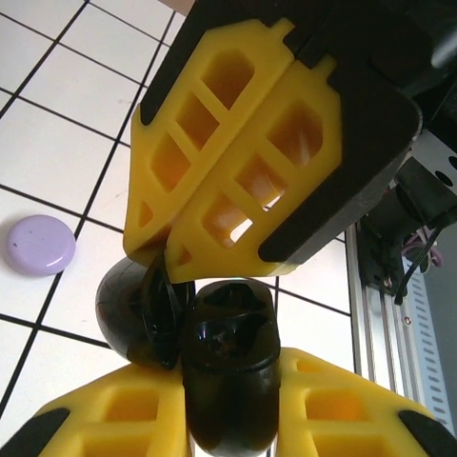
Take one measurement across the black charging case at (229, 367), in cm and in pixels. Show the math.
Actual size ≈ 1.9 cm
Edges: (182, 367), (279, 367)
Size in pixels = 279 − 182 = 97 px
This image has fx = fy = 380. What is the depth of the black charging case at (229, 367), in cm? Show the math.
Depth = focal length × actual size / size in pixels = 380 × 1.9 / 97 = 7.4 cm
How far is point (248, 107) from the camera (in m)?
0.075
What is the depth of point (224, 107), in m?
0.078
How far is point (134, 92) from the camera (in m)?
0.431
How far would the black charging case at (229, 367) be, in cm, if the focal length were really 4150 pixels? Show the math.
Depth = focal length × actual size / size in pixels = 4150 × 1.9 / 97 = 81.3 cm
